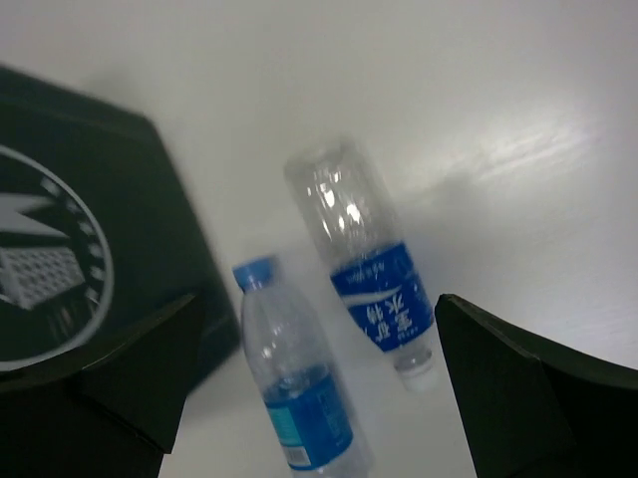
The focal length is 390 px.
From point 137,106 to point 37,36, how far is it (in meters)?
0.15

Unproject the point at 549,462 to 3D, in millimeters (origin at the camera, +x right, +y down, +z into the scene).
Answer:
(44, 43, 76)

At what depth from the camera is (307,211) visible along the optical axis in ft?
1.16

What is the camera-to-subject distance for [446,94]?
308 mm

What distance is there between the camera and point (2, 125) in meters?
0.23

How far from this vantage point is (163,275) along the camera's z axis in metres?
0.31

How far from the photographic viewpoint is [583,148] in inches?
11.22

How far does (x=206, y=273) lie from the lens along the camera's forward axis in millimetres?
365

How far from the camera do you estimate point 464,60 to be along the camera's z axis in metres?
0.30

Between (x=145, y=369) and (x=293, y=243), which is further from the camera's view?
(x=293, y=243)

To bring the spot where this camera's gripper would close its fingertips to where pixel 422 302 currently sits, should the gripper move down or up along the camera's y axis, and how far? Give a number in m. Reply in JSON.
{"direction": "down", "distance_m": 0.022}

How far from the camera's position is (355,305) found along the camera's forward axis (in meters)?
0.29

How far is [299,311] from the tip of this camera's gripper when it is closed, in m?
0.21

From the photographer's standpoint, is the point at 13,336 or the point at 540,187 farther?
the point at 540,187

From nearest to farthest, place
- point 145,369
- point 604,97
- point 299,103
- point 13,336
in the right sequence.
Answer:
point 145,369 < point 13,336 < point 604,97 < point 299,103

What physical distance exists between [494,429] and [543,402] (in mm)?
27

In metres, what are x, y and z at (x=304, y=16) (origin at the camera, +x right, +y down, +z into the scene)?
(-0.019, -0.194, 0.332)

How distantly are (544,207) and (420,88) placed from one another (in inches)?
5.30

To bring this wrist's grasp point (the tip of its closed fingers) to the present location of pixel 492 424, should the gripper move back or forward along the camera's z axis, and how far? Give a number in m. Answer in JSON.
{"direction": "back", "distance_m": 0.048}

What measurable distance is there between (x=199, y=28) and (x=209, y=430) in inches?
16.07

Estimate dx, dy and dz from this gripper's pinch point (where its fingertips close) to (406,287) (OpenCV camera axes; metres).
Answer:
(0.061, 0.010, 0.138)

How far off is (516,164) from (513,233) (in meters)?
0.05

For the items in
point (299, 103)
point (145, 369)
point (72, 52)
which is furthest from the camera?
point (72, 52)

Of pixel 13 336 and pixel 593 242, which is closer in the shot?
pixel 13 336

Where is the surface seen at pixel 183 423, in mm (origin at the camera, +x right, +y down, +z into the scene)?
(-158, 200, 431)

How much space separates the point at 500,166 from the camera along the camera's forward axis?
303mm

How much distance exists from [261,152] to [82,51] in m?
0.23
